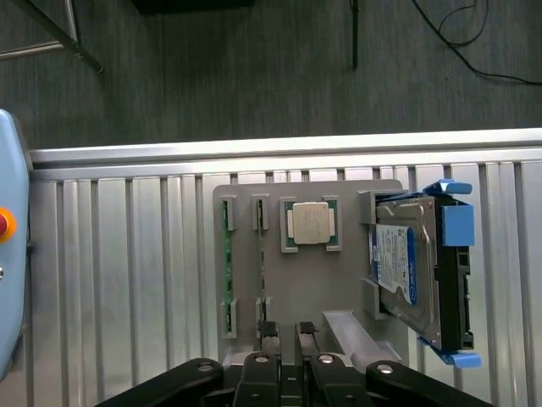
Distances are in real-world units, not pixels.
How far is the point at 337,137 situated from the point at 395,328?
0.720 ft

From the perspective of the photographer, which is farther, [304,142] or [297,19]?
[297,19]

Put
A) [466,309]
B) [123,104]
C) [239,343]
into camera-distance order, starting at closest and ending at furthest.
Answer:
[466,309], [239,343], [123,104]

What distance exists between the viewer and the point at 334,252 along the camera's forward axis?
0.363 m

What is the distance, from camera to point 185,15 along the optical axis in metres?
1.243

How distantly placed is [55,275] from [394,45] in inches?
51.78

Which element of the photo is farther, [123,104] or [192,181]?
[123,104]

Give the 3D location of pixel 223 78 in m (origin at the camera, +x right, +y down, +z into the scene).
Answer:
(-0.172, -0.477, 1.230)

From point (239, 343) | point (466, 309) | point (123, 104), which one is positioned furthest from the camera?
point (123, 104)

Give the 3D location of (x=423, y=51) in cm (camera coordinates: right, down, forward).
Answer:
(57.4, -58.7, 124.3)

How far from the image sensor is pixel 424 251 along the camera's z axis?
229 millimetres

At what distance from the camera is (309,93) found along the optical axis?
4.029 ft

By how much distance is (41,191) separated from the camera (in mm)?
375

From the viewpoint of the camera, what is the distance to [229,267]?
1.157ft

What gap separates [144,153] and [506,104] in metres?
1.374

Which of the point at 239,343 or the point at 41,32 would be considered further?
the point at 41,32

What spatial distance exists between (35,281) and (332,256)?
1.098 feet

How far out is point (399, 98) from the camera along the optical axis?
123.0cm

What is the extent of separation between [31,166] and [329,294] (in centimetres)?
35.4

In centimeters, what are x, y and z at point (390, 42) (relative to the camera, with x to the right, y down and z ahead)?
(45.3, -61.9, 124.3)

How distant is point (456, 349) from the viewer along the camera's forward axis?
0.699 feet

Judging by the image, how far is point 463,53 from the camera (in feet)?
4.084

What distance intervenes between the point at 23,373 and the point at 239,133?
977mm
